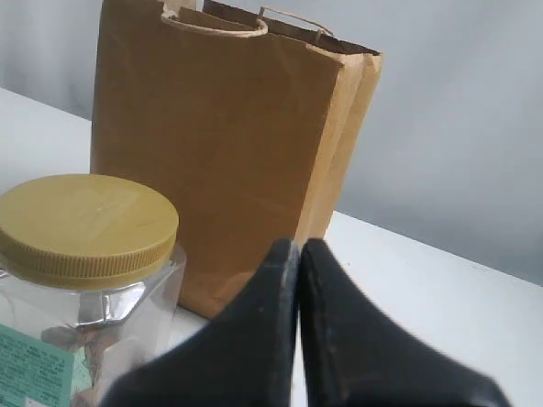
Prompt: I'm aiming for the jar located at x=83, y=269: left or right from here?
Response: Left.

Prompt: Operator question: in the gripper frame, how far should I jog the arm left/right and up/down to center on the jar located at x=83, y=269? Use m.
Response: 0.100 m left / 0.048 m down.

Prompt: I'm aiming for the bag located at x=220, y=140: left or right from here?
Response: Left.

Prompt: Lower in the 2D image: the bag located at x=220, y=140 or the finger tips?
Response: The finger tips.

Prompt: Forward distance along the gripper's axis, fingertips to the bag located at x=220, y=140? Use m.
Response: 0.253 m.

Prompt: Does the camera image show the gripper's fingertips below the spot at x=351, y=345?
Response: No.

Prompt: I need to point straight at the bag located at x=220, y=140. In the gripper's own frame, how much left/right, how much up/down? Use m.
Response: 0.057 m left / 0.034 m down.

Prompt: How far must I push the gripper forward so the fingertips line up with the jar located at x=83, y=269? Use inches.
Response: 3.5 in.

